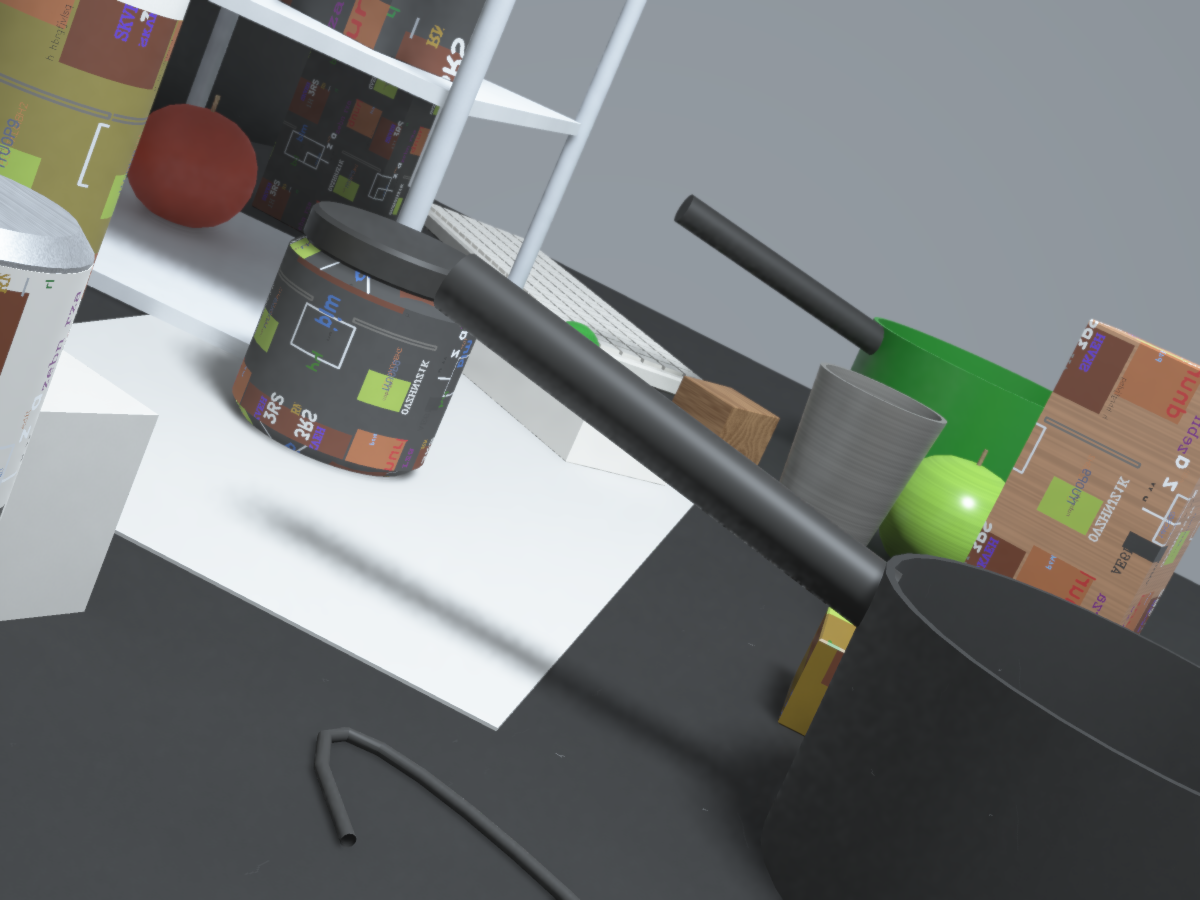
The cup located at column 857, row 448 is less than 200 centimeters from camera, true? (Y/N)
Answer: Y
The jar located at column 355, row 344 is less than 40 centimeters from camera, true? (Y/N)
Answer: N
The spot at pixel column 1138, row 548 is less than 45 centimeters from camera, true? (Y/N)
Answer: N
